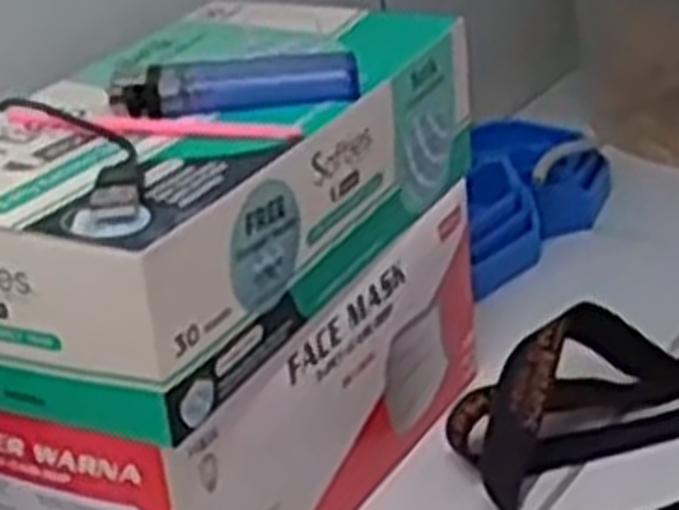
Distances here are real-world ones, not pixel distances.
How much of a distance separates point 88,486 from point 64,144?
10.6cm

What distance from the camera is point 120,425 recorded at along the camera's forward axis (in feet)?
1.292

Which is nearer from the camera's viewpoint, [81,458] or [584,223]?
[81,458]

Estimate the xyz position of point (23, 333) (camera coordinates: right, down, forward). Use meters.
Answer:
(-0.088, 0.022, 0.394)

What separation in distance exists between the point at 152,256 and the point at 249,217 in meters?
0.047

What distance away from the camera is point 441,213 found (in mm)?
530

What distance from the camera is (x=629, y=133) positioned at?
0.780 m

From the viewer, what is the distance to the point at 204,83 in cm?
46.0

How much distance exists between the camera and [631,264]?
2.536 ft

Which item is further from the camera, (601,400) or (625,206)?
(625,206)

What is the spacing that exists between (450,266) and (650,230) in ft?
0.837

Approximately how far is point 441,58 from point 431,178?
1.71 inches

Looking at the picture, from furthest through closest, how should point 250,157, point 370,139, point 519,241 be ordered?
point 519,241
point 370,139
point 250,157

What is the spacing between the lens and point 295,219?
42.6 cm

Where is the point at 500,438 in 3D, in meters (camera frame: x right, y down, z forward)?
(0.058, 0.065, 0.501)

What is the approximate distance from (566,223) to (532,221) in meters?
0.032

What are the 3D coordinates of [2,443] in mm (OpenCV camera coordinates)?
(-101, 56, 424)

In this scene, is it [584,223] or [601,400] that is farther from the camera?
[584,223]

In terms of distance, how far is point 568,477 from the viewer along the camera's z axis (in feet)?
1.682

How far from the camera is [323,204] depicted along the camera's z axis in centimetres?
44.4

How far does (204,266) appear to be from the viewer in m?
0.391

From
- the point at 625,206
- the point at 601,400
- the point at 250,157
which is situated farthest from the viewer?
the point at 625,206

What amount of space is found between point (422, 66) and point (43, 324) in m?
0.176
